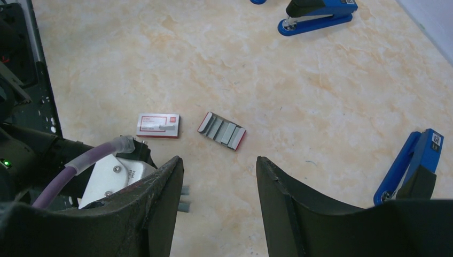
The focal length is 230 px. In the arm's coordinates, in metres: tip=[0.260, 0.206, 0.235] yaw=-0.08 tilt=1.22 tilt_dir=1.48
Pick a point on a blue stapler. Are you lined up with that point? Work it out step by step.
Blue stapler: at (419, 155)
Where the gripper would land if it went straight down: (218, 193)
Offset right in the picture ≈ 0.294 m
Offset up in the picture ≈ 0.050 m
Picture right, in the arm's axes = (cos(yaw), sin(yaw)) = (cos(-0.08), sin(-0.08)) = (0.997, -0.080)
Picture up, in the arm's axes = (-sin(yaw), cos(yaw)) = (0.080, 0.997)
Move = offset right × picture right + offset up × picture up = 0.294 × (0.997, -0.080) + 0.050 × (0.080, 0.997) = (0.297, 0.026) m
Target = tip + move = (0.260, 0.206) + (0.297, 0.026) = (0.557, 0.232) m
Distance to move = √(0.297² + 0.026²) = 0.298 m
Lined up (within 0.02 m)? 0.298 ≥ 0.02, so no
